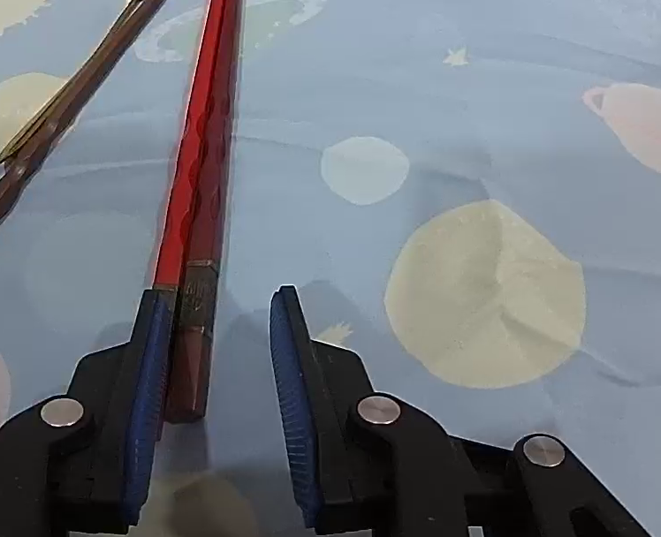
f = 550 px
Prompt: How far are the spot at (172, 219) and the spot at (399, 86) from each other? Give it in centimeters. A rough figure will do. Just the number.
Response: 8

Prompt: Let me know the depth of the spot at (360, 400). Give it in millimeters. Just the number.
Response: 84

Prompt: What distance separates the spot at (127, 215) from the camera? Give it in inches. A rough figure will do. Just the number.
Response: 6

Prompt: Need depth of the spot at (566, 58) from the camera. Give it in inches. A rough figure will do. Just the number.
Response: 7

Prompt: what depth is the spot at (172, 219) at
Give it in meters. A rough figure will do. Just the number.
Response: 0.14

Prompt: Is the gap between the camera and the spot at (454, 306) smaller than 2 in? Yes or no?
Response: no

